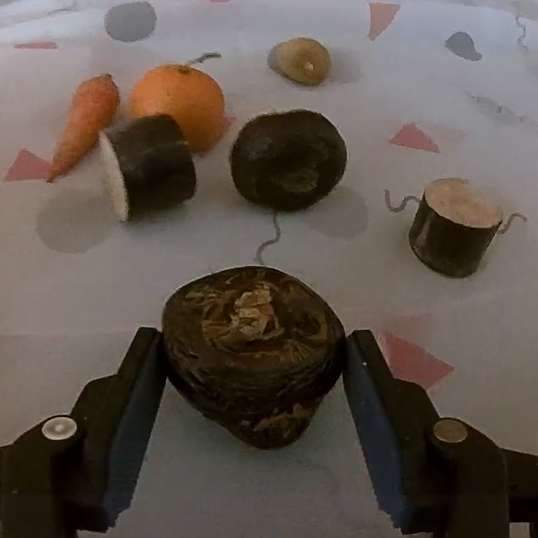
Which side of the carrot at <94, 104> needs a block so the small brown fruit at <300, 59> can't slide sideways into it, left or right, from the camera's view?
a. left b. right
b.
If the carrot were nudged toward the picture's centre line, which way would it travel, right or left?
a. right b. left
a.
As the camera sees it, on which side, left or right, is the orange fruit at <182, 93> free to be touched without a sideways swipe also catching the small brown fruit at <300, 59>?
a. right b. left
b.
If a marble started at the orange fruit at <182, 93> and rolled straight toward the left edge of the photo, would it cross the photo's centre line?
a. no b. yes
a.
